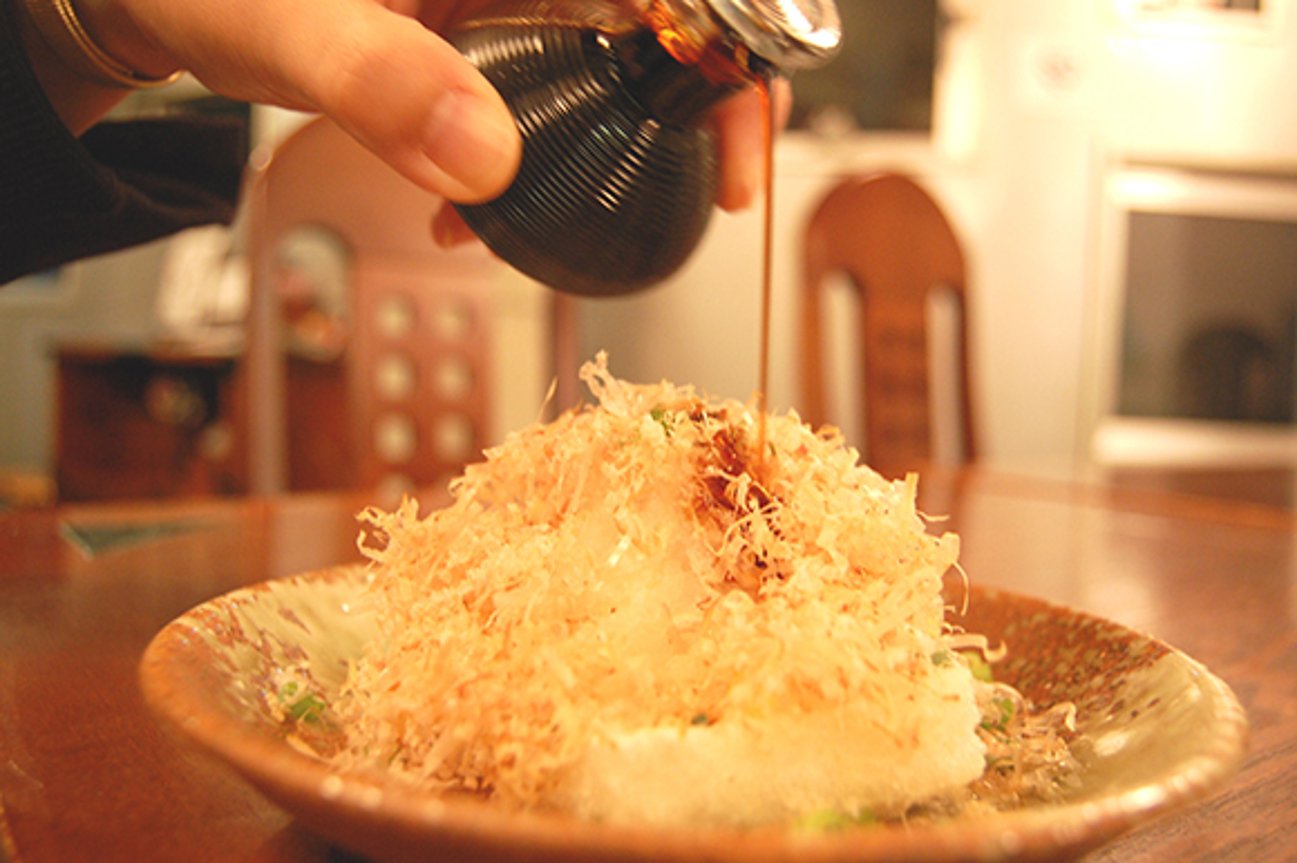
- need width of the wooden cabinet at <148, 423>
Use centimeters. Leave out the unit.
= 49
- Need to know how long the wooden chair back at <891, 314> is before moving on. Use centimeters. Leave out the unit.
= 46
- Say which is more distant from the camera: the wooden chair back at <891, 314> or the wooden cabinet at <148, 423>.
= wooden cabinet
